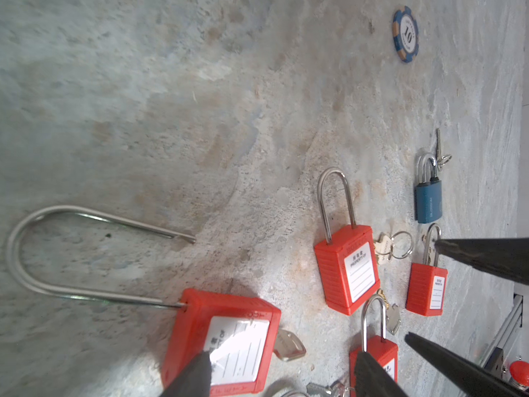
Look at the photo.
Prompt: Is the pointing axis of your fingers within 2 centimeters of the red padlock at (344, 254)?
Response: No.

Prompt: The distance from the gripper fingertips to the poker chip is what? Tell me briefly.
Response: 25.9 centimeters away.

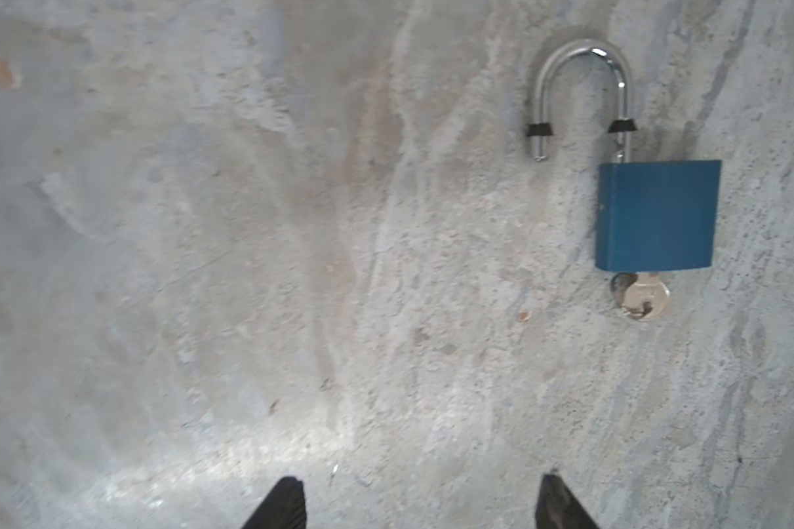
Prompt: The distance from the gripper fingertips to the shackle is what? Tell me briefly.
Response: 15.1 centimeters away.

